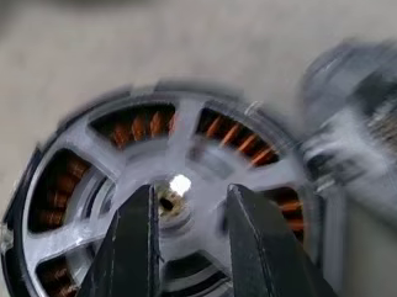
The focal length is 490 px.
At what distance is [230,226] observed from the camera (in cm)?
10.2

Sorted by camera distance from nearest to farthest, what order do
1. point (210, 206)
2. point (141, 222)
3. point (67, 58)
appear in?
point (141, 222)
point (210, 206)
point (67, 58)

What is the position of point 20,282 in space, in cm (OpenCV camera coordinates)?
(-4.3, 3.3, 11.5)

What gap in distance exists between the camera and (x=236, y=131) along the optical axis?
0.126 m

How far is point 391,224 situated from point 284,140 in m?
0.041

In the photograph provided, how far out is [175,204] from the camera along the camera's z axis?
0.119 meters

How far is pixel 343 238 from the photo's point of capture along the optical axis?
133mm

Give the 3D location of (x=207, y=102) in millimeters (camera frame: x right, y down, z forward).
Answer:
(2, -12, 126)

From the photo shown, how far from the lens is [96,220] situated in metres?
0.119

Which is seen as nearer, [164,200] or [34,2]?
[164,200]

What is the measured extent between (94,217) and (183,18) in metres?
0.109

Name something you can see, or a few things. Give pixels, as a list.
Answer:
- rotor (164, 211)

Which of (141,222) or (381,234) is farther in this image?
(381,234)

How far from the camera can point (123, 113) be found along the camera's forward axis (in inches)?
5.18

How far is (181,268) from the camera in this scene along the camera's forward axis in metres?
0.113

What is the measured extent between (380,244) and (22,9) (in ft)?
0.549

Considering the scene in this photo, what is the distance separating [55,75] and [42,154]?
6.8 cm

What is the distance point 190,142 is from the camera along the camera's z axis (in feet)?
0.409
